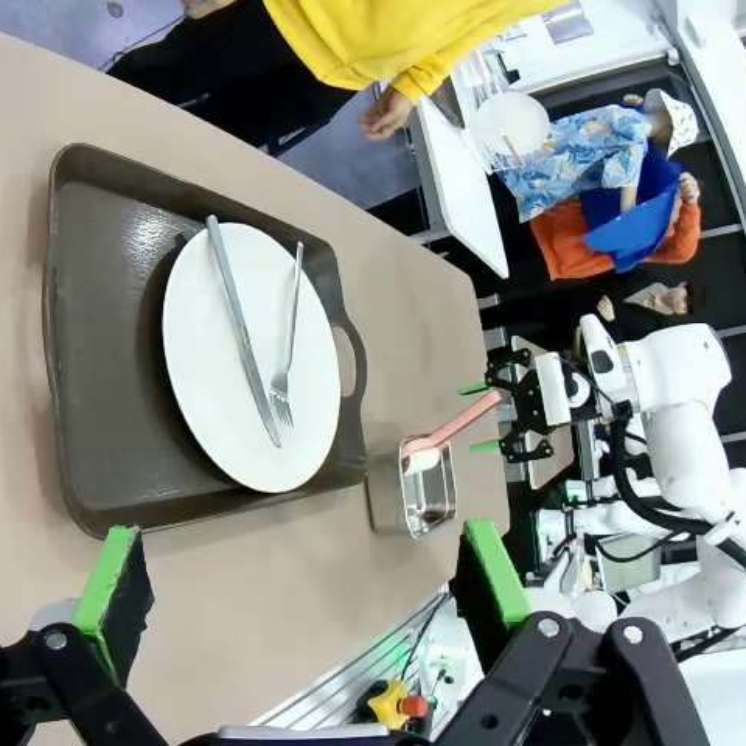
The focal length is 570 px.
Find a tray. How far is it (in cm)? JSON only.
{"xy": [134, 467], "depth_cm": 40.8}
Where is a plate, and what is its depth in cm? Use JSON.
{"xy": [210, 387], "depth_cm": 46.7}
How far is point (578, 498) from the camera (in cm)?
231.8
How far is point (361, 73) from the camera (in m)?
1.040
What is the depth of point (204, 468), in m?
0.464
